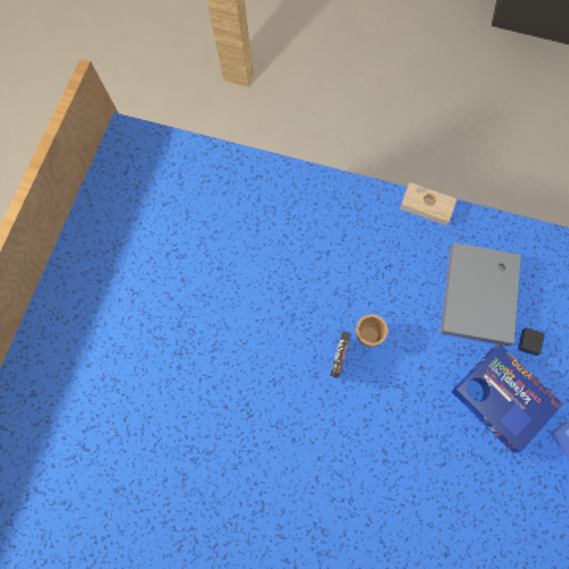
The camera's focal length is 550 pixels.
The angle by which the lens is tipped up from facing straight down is 17 deg.
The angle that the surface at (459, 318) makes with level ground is 0 deg.
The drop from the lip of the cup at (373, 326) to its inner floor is 4.3 cm.
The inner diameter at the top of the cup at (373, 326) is 4.7 cm.
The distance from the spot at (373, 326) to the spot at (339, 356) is 10.7 cm.
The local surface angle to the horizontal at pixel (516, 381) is 0 deg.
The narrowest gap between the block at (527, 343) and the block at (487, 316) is 1.7 cm.
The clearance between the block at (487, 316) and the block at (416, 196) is 4.7 cm.
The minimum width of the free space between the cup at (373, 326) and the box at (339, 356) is 1.1 cm.
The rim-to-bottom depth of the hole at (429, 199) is 1.8 cm.
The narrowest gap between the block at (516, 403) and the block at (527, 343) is 2.9 cm.
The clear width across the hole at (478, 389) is 4.2 cm.
